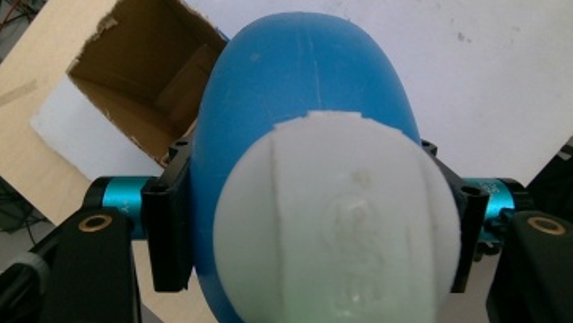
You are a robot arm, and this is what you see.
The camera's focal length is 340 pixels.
I need the actual distance from the surface at [551, 145] to the white cap located at [337, 226], not the on-screen one. 0.444 meters
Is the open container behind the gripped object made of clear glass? No, it's cardboard.
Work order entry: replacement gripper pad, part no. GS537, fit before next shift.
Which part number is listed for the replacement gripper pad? The listed part number is GS537.
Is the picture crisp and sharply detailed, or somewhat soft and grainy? Somewhat soft and grainy.
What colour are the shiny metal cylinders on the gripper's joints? The shiny metal cylinders are teal blue.
Checking: how far is the surface at [18, 175] from my camera right now? 0.416 meters
